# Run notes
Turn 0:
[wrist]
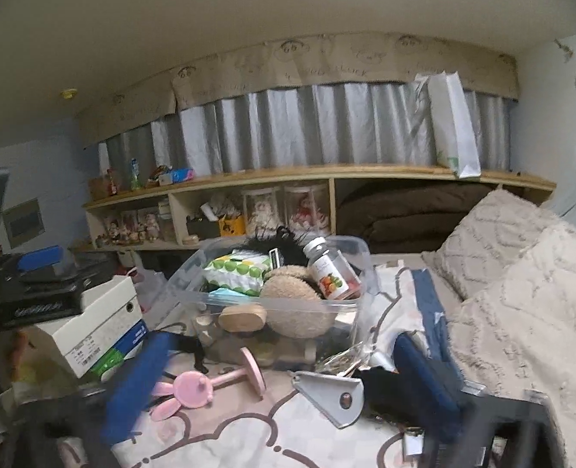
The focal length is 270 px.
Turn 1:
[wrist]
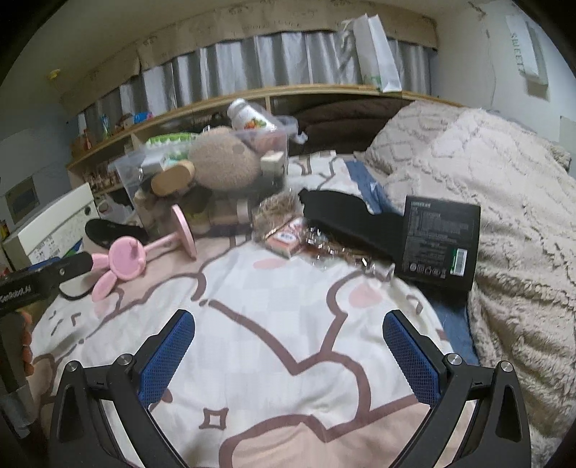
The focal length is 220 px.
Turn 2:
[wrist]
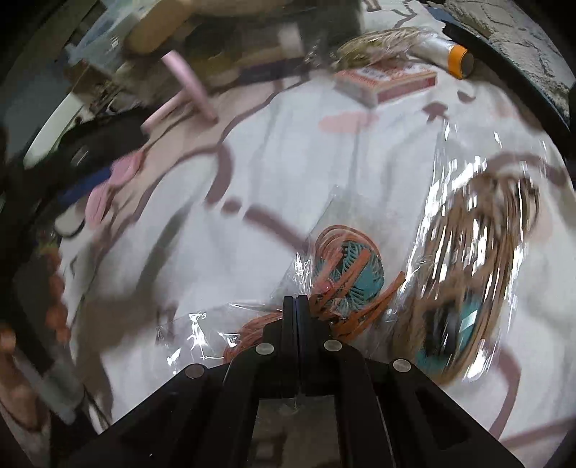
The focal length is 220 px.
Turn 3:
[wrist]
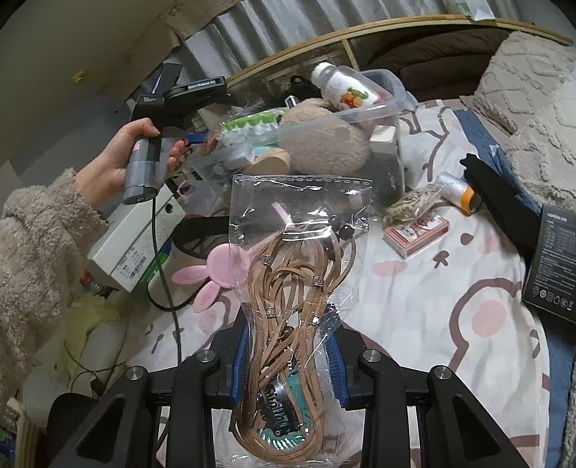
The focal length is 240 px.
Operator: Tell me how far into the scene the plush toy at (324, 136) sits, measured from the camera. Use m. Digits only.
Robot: 0.306
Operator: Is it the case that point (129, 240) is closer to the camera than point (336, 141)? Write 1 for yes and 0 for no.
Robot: 0
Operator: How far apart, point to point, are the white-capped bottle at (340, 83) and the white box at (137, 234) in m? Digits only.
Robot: 0.501
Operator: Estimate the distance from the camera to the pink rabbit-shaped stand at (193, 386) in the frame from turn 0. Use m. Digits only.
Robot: 0.396
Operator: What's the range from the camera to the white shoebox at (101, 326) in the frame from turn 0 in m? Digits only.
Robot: 0.463
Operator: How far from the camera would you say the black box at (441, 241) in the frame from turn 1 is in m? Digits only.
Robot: 0.211
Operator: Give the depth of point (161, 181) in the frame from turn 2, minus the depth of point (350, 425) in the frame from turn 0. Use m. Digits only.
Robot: -0.136
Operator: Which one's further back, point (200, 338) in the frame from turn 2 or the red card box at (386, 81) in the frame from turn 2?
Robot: red card box at (386, 81) in the frame from turn 2
